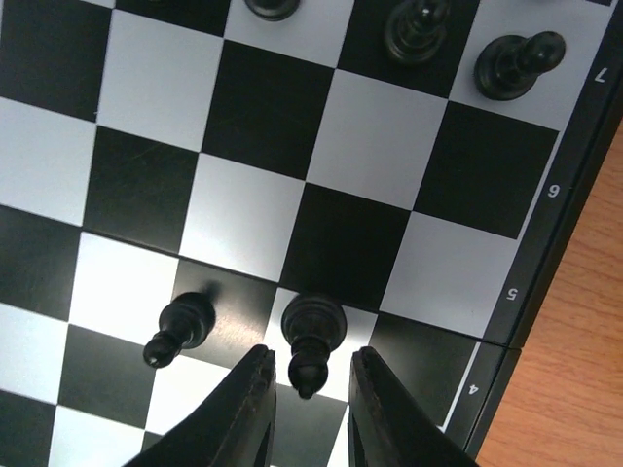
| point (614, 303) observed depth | 0.127 m |
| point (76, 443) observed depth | 0.132 m |
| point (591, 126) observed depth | 0.101 m |
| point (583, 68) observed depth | 0.099 m |
